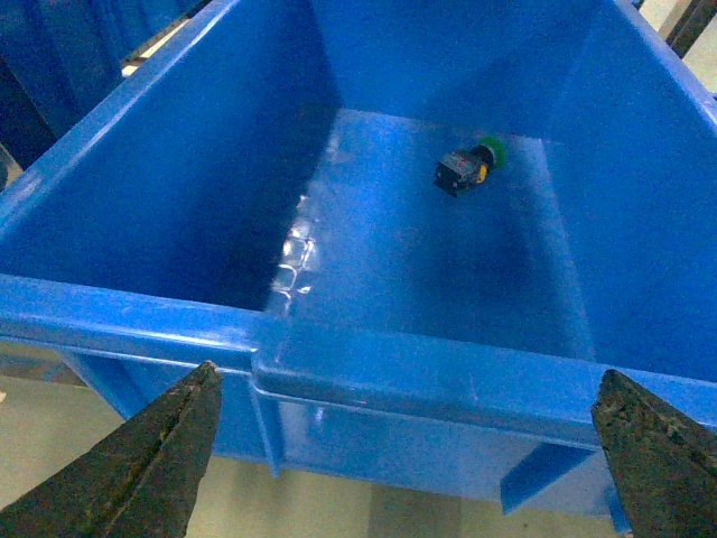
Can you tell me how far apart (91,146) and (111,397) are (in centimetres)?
11.1

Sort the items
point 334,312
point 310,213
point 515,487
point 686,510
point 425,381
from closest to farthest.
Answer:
point 686,510 < point 425,381 < point 515,487 < point 334,312 < point 310,213

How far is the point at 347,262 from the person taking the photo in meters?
0.399

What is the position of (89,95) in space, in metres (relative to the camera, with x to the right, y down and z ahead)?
(-0.321, -0.210, 0.509)

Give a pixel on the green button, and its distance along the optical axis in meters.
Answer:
(471,167), 0.454 meters

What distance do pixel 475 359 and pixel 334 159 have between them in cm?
39.2

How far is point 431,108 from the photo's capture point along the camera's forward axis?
1.800 feet

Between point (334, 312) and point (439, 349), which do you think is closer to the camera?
point (439, 349)

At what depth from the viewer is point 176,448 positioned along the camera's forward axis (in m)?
0.080

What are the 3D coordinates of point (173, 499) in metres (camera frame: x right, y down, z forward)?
(-0.035, 0.040, 0.080)

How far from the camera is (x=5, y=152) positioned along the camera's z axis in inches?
10.25

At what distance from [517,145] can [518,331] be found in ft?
0.907

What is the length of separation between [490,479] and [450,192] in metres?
0.311

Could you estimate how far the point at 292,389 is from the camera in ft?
0.442

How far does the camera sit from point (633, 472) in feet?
0.289

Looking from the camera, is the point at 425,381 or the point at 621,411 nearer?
the point at 621,411

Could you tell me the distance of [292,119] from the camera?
518 mm

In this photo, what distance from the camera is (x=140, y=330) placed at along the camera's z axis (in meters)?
0.137
